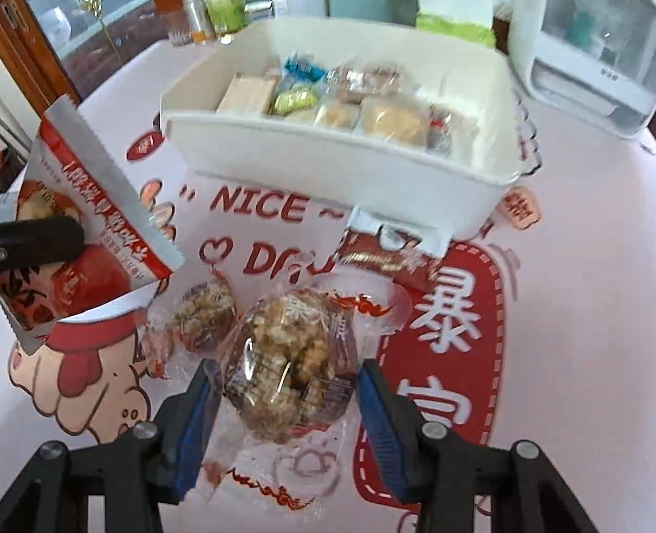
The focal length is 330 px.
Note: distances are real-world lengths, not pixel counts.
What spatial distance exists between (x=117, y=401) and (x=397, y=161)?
0.889ft

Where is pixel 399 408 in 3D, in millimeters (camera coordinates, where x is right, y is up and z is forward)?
(20, -37, 81)

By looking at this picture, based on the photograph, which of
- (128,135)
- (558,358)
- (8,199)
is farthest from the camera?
(128,135)

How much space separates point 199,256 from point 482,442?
0.264 metres

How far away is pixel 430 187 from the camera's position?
0.706 ft

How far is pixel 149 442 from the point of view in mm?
60

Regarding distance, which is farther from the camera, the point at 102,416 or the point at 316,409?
the point at 102,416

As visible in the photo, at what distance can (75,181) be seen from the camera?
101mm

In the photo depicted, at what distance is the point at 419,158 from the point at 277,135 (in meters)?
0.102

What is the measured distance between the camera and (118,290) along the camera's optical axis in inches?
4.59

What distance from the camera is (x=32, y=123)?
89.3 centimetres

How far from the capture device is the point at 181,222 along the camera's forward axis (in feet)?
0.936

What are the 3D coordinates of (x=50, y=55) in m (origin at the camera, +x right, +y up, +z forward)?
(-0.901, 0.746, 0.642)

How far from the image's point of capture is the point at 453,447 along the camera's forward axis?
0.066 meters

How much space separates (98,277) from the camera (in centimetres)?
11.1

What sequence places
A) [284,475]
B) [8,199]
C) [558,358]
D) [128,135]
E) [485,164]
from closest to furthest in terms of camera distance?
[8,199]
[284,475]
[558,358]
[485,164]
[128,135]

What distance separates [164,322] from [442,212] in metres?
0.230

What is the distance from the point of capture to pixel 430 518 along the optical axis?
46mm

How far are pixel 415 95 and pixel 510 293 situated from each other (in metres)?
0.272

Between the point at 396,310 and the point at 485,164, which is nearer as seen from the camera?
the point at 396,310

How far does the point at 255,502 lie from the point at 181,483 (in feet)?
0.516

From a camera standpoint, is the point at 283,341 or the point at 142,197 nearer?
the point at 283,341

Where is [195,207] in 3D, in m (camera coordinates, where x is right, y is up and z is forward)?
(-0.124, 0.057, 0.293)
